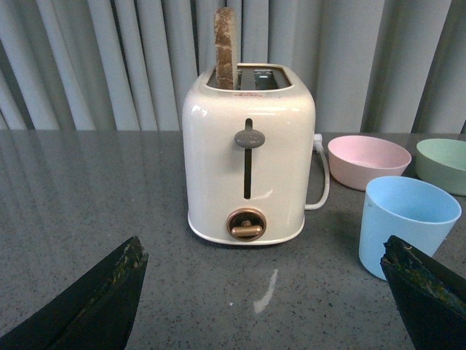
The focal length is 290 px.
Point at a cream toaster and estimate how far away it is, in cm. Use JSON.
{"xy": [248, 135], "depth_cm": 22.0}
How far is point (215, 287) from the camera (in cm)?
26.5
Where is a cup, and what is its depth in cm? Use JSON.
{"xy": [408, 208], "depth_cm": 29.1}
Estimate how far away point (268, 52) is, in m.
0.54
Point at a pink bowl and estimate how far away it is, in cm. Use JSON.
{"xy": [360, 158], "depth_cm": 48.0}
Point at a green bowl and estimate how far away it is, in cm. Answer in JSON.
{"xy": [437, 151], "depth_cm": 46.9}
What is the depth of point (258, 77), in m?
0.38
